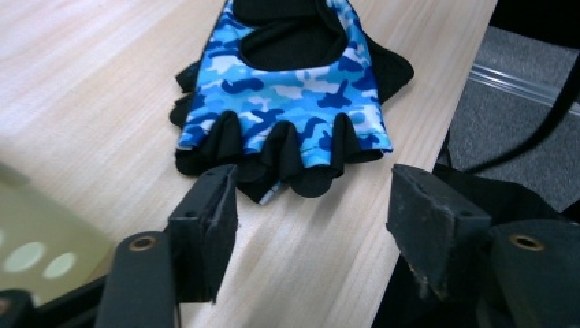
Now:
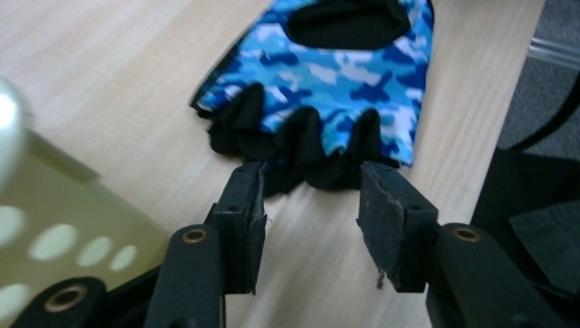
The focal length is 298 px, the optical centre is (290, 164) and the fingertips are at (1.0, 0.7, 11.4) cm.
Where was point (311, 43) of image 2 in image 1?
[271, 67]
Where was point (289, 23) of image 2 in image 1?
[242, 52]
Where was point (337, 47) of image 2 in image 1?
[297, 67]
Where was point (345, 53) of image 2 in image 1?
[305, 71]
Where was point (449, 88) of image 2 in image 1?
[396, 109]
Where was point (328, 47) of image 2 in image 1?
[290, 68]
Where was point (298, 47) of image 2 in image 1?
[261, 72]
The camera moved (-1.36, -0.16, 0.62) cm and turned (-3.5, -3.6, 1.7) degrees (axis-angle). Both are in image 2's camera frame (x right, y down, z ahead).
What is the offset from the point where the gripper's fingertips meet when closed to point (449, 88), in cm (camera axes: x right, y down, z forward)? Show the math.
Same point in image 1: (396, 109)
Lens distortion: small
Without the rotation = (396, 109) rotated by (3.5, 3.6, -1.7) degrees = (417, 85)
Parallax in x = 417 - 449 = -32 px
Pixels from centre = 417 - 290 = 127 px
Depth = (focal length × move right - pixels from centre × move ahead) / parallax = (298 × (-1.36) - 127 × 0.62) / (-32) = (-405.28 - 78.74) / (-32) = -484.02 / (-32) = 15.1 cm
Right of the camera = (x - centre x) × depth / focal length = (449 - 290) × 15.1 / 298 = 8.1 cm
Down from the camera = (y - centre y) × depth / focal length = (88 - 164) × 15.1 / 298 = -3.9 cm
Offset = (right, down, depth) - fingertips = (8.1, -3.9, 15.1) - (1.0, 0.7, 11.4) = (7.1, -4.6, 3.7) cm
If I closed now, would that point be between the fingertips? no
